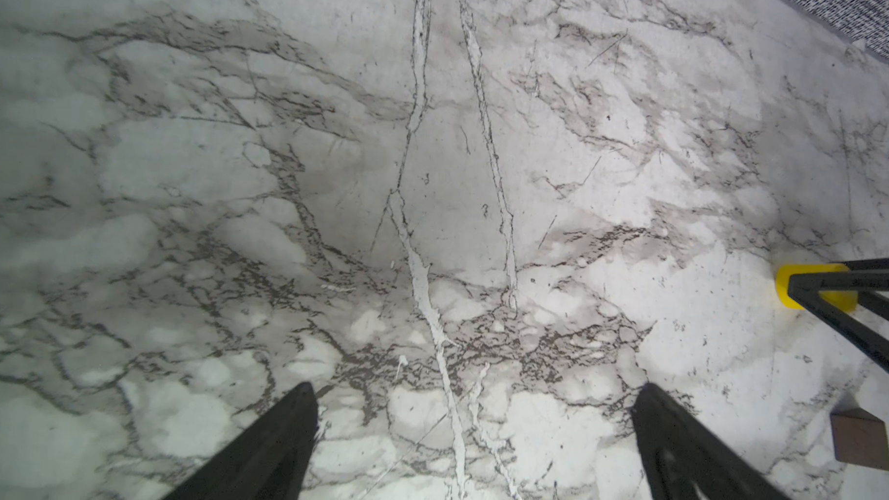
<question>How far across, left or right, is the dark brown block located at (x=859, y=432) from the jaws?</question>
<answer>27.0 centimeters to the right, more or less.</answer>
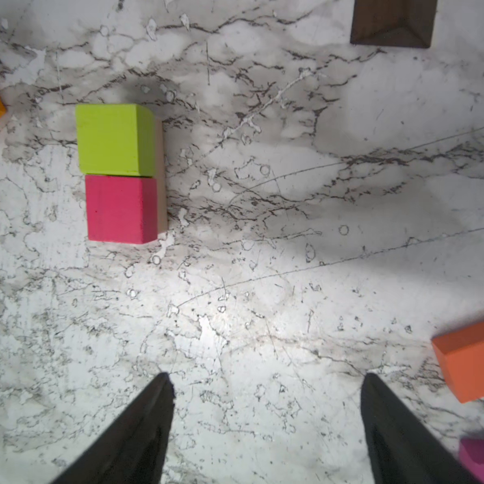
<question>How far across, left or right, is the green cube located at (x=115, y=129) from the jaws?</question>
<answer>6.8 centimeters to the left, more or less.</answer>
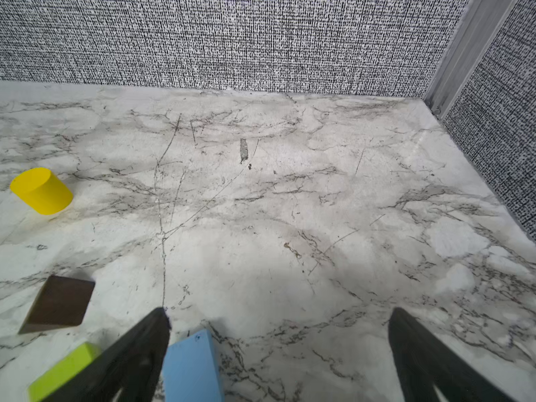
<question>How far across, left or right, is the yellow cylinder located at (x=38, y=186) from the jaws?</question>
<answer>20.8 centimeters to the left, more or less.</answer>
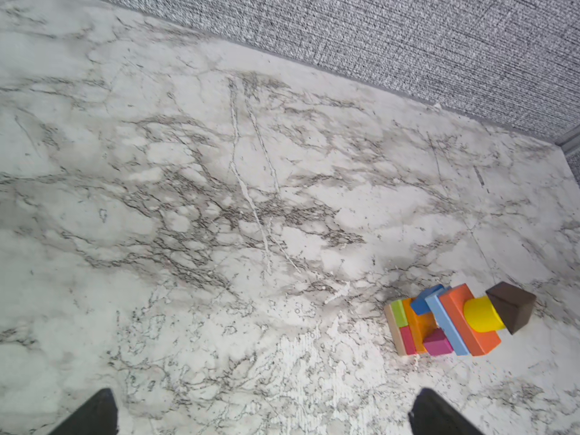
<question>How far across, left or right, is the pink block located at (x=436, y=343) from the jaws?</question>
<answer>18.7 centimeters to the right, more or less.</answer>
